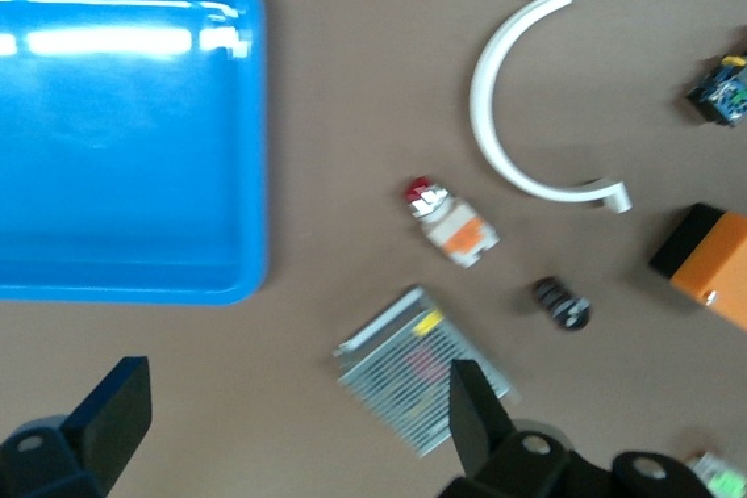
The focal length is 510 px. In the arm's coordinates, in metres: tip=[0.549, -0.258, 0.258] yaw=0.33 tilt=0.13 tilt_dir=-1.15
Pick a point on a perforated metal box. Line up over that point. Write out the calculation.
Perforated metal box: pixel (396, 360)
Spot straight below the gripper: (315, 199)
Offset right in the picture ≈ 0.065 m
Offset up in the picture ≈ -0.132 m
Picture right, in the arm's axes = (cos(yaw), sin(yaw)) = (cos(0.33), sin(0.33)) = (0.946, 0.324)
Picture up, in the arm's axes = (-sin(yaw), cos(yaw)) = (-0.324, 0.946)
Move = offset right × picture right + offset up × picture up = 0.065 × (0.946, 0.324) + (-0.132) × (-0.324, 0.946) = (0.104, -0.104) m
Target = tip + move = (0.549, -0.258) + (0.104, -0.104) = (0.653, -0.362) m
Distance to move = √(0.104² + (-0.104)²) = 0.147 m
Lined up before moving (within 0.02 m)? 0.147 ≥ 0.02, so no
